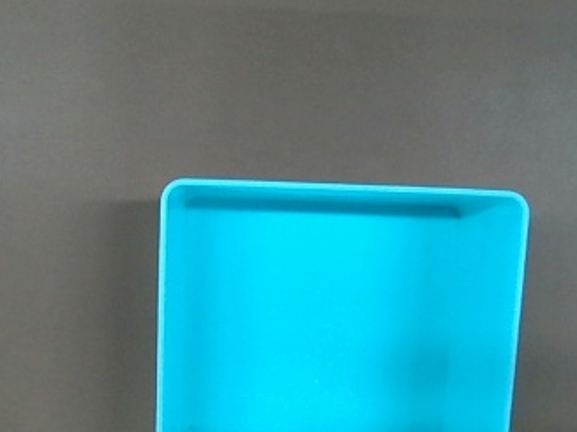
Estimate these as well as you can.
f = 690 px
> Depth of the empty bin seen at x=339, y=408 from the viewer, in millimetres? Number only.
557
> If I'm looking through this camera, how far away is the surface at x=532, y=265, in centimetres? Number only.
57
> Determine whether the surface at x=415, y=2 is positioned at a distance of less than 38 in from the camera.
yes
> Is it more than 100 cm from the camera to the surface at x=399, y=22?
no
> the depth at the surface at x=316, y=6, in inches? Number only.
22
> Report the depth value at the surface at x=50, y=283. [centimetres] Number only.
53
